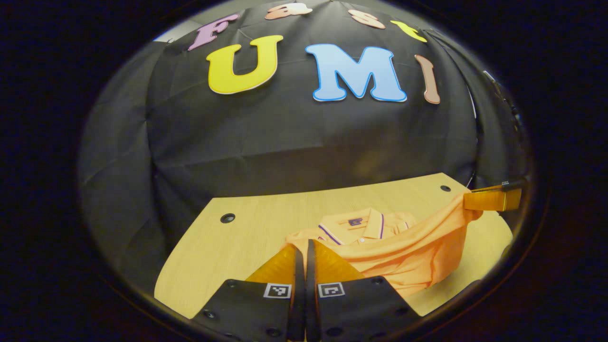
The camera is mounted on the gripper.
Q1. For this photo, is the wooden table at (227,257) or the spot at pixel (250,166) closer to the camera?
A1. the wooden table at (227,257)

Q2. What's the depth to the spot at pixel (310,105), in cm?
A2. around 47.1 cm

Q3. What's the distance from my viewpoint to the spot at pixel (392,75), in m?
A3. around 0.391 m

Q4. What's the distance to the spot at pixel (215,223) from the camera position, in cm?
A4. around 44.1 cm

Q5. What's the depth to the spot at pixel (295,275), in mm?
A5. around 81 mm

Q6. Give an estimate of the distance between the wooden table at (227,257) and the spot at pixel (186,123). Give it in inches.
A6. around 24.3 in

